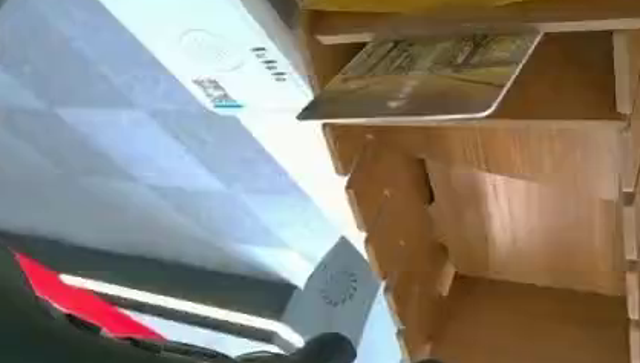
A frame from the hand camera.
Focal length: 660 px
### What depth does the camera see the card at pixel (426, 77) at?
It's about 17.0 cm away.

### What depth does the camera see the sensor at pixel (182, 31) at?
It's about 31.9 cm away.

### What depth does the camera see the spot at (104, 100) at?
It's about 238.1 cm away.

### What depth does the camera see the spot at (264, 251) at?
It's about 310.4 cm away.

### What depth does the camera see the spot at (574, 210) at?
It's about 24.9 cm away.

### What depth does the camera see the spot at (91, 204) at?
It's about 348.8 cm away.

